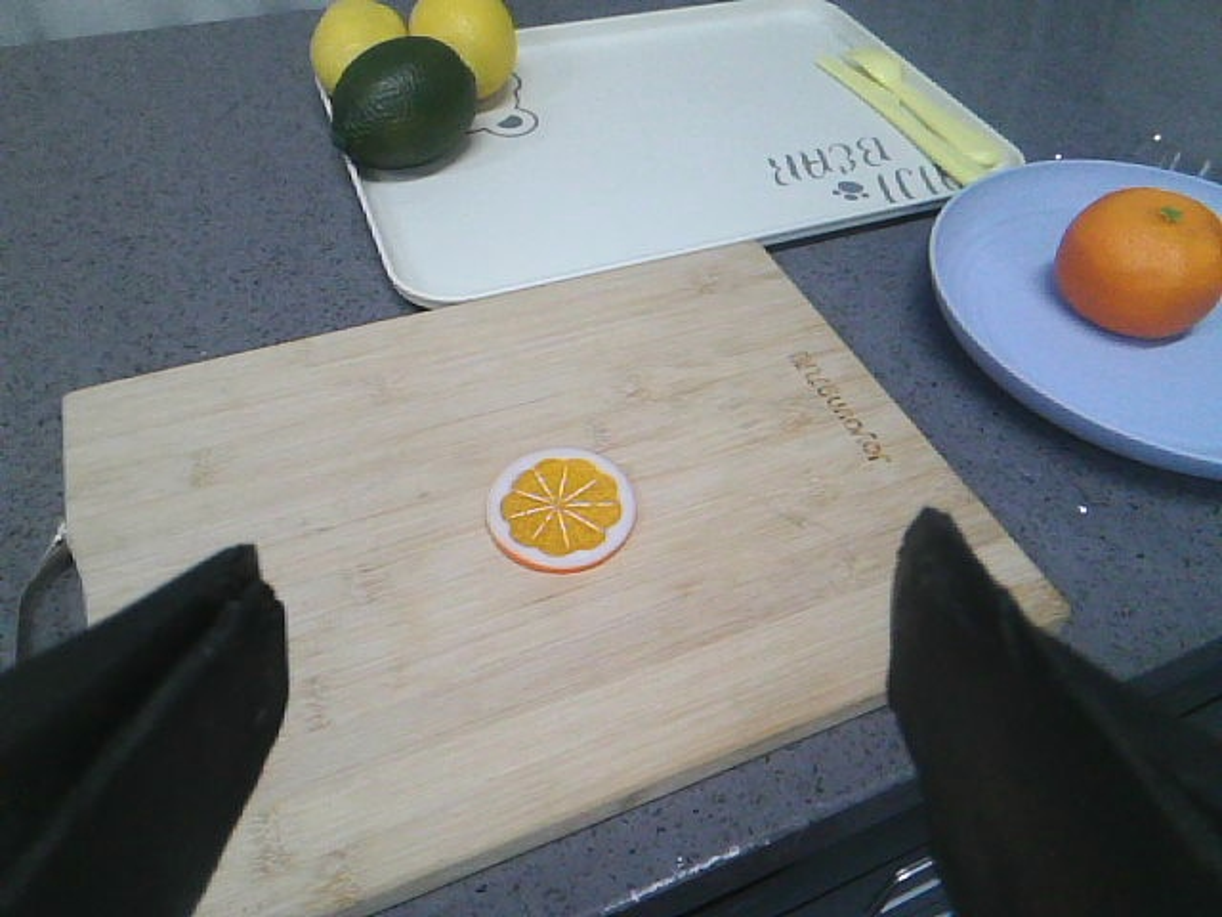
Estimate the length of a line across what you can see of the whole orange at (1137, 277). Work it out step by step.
Real size ≈ 6.9 cm
Edge pixels: (1137, 188), (1137, 337)
Size in pixels = 337 − 188 = 149 px
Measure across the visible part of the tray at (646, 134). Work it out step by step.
Real size ≈ 32.3 cm
Edge pixels: (358, 191), (854, 96)
Size in pixels = √((854 − 358)² + (191 − 96)²) = 505 px
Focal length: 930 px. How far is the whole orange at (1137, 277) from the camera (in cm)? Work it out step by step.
Depth = focal length × real size / size in pixels = 930 × 6.9 / 149 = 43.1 cm
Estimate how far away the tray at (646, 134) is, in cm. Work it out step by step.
Depth = focal length × real size / size in pixels = 930 × 32.3 / 505 = 59.5 cm
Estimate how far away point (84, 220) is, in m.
0.495
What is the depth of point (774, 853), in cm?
29.5
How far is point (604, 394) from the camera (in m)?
0.402
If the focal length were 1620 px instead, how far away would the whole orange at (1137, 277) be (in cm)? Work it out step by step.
Depth = focal length × real size / size in pixels = 1620 × 6.9 / 149 = 75.0 cm
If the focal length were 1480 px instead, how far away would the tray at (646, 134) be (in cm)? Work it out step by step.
Depth = focal length × real size / size in pixels = 1480 × 32.3 / 505 = 94.7 cm
